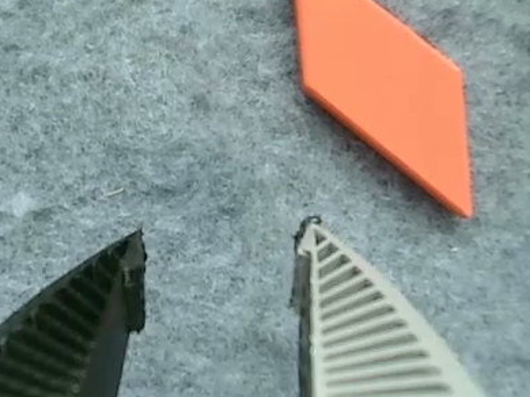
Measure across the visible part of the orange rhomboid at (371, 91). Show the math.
Physical span ≈ 2.6 cm
Endpoints: (345, 125), (417, 35)
Span in pixels = sqrt((417 - 345)^2 + (125 - 35)^2) = 115 px
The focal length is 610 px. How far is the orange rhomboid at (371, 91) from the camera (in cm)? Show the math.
Distance from the camera = focal length * physical span / span in pixels = 610 * 2.6 / 115 = 13.8 cm
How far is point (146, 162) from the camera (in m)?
0.15
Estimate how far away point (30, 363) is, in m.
0.09
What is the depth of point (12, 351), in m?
0.09
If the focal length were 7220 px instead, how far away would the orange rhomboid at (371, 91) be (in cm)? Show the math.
Distance from the camera = focal length * physical span / span in pixels = 7220 * 2.6 / 115 = 163.2 cm
